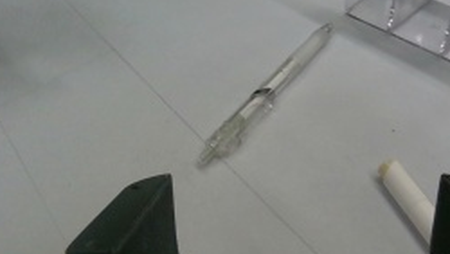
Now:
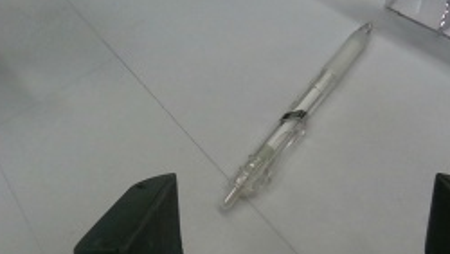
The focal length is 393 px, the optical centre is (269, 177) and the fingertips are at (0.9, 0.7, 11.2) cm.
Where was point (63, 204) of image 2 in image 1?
[64, 165]
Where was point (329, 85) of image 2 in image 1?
[294, 70]
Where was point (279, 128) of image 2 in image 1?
[250, 102]
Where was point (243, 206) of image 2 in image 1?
[217, 163]
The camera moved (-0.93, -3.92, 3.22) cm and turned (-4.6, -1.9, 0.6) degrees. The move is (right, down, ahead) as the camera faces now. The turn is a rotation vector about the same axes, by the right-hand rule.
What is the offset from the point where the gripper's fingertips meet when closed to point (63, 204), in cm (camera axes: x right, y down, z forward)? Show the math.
Match in image 1: (64, 165)
Lens distortion: small
Without the rotation = (64, 165) rotated by (4.6, 1.9, -0.6) degrees = (79, 136)
Disparity in y = 136 - 204 = -68 px
Pixels from centre = 136 - 177 = -41 px
Depth = (focal length · move down - pixels from centre · move ahead) / disparity = (393 · (-3.92) - (-41) · 3.22) / (-68) = (-1540.56 - (-132.02)) / (-68) = -1408.54 / (-68) = 20.7 cm
Right of the camera = (x - centre x) · depth / focal length = (63 - 269) · 20.7 / 393 = -10.9 cm
Down from the camera = (y - centre y) · depth / focal length = (204 - 177) · 20.7 / 393 = 1.4 cm
From the fingertips = (right, down, depth) - fingertips = (-10.9, 1.4, 20.7) - (0.9, 0.7, 11.2) = (-11.8, 0.7, 9.5) cm
Would closing now pinch that exact spot? no
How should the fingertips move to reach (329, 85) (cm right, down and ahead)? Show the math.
Match in image 1: (294, 70)
Lens distortion: small
Without the rotation = (294, 70) rotated by (4.6, 1.9, -0.6) degrees = (307, 35)
Disparity in y = 35 - 85 = -50 px
Pixels from centre = 35 - 177 = -142 px
Depth = (focal length · move down - pixels from centre · move ahead) / disparity = (393 · (-3.92) - (-142) · 3.22) / (-50) = (-1540.56 - (-457.24)) / (-50) = -1083.32 / (-50) = 21.7 cm
Right of the camera = (x - centre x) · depth / focal length = (329 - 269) · 21.7 / 393 = 3.3 cm
Down from the camera = (y - centre y) · depth / focal length = (85 - 177) · 21.7 / 393 = -5.1 cm
From the fingertips = (right, down, depth) - fingertips = (3.3, -5.1, 21.7) - (0.9, 0.7, 11.2) = (2.4, -5.8, 10.5) cm
Would closing now pinch that exact spot? no
